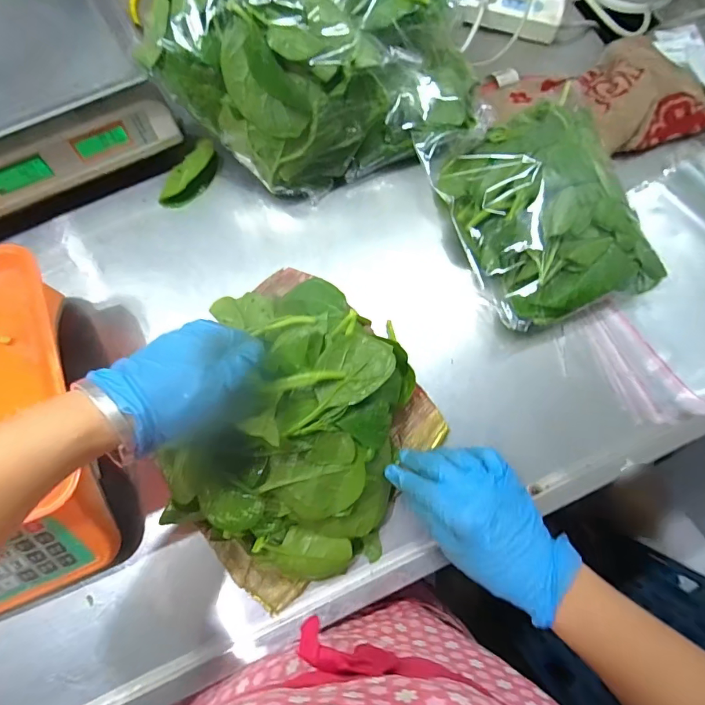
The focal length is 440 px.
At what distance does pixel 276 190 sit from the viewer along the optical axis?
528 mm

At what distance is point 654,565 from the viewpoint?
0.960m

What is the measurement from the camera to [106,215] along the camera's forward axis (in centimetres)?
53.0

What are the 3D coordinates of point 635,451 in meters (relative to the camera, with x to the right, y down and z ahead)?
(0.293, 0.103, 0.453)

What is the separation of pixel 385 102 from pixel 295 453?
390 millimetres

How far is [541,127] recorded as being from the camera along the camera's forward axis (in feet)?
1.603

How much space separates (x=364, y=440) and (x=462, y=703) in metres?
0.204

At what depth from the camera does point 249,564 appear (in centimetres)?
42.3

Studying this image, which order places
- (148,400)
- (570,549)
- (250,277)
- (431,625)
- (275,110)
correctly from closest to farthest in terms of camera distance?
(148,400) → (570,549) → (431,625) → (275,110) → (250,277)

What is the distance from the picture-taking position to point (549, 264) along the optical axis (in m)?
0.462

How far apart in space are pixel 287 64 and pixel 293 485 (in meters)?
0.399

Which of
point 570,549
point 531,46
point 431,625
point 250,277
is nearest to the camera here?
point 570,549

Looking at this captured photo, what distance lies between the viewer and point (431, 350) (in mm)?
496

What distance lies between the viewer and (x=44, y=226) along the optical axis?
1.714 feet

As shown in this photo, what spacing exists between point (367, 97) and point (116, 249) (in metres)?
0.340

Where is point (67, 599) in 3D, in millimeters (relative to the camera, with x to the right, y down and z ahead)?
(-268, 232, 409)

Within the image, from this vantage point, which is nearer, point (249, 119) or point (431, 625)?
point (431, 625)

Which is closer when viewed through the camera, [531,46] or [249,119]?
[249,119]

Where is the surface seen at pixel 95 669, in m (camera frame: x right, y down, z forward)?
(-0.234, 0.289, 0.397)

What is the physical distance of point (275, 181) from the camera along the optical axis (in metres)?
0.515

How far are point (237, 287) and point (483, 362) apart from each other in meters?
0.295

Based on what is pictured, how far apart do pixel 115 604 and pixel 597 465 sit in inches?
19.41
